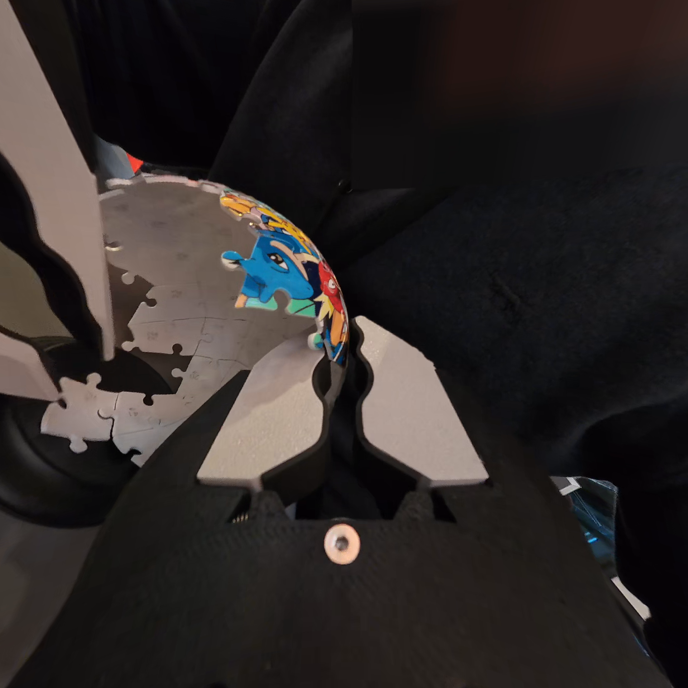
Ranking point [246, 559] and point [70, 538] by depth, the farther comes out as point [70, 538].
From the look of it, point [670, 534] is 15.1 cm from the camera.
Point [547, 209] appears at a camera distance of 15.3 cm.
